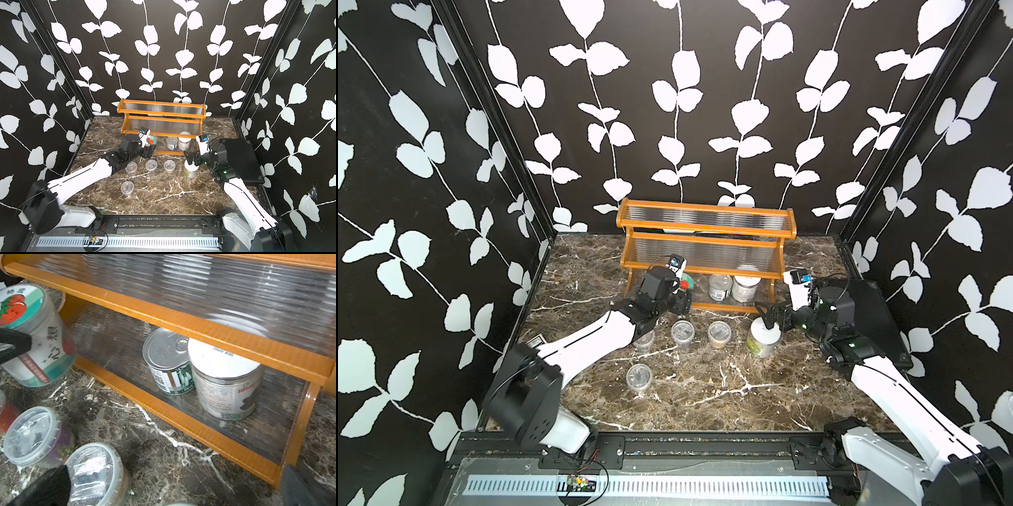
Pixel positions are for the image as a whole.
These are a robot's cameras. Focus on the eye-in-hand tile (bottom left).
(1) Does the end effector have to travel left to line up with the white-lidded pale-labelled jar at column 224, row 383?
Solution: No
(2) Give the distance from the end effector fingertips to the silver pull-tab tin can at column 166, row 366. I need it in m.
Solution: Around 0.187m to the silver pull-tab tin can at column 166, row 366.
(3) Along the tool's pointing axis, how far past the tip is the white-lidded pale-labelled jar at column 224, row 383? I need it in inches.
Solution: Around 4.7in forward.
